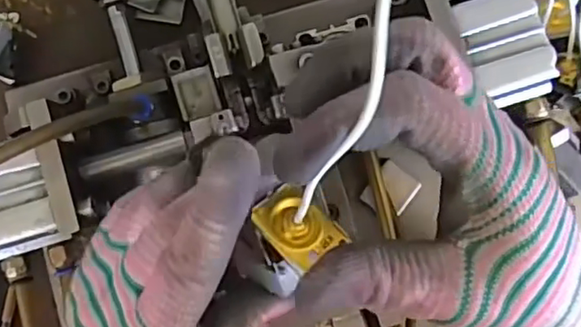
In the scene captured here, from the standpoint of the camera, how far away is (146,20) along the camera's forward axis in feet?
1.31

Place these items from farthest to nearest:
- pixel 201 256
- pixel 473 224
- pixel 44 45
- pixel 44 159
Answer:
pixel 44 45
pixel 44 159
pixel 473 224
pixel 201 256

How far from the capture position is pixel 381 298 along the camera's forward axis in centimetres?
21.1

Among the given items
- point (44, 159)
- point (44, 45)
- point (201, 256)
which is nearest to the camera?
point (201, 256)

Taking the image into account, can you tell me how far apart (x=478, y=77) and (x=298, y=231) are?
0.16 meters

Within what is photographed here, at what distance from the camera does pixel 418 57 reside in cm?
21.0

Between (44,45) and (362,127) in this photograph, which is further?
(44,45)

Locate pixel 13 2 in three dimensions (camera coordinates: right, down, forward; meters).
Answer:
(-0.191, -0.110, 0.398)

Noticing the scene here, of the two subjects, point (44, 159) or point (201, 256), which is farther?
point (44, 159)

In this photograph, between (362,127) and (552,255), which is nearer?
(362,127)

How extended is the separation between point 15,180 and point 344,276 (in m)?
0.20

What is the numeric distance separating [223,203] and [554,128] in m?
0.29

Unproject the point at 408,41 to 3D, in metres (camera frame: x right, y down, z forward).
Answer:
(0.039, -0.042, 0.209)

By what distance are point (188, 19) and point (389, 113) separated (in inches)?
9.29

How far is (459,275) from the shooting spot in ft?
0.70

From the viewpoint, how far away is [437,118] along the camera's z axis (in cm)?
19.0

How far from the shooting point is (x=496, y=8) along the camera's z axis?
325 mm

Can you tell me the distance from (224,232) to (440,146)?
0.07 metres

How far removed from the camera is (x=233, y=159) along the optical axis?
0.579 feet

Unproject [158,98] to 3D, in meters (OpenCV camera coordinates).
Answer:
(-0.078, -0.038, 0.350)

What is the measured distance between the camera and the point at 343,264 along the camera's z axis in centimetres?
20.4

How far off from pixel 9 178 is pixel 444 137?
8.94 inches

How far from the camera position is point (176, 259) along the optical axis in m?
0.19
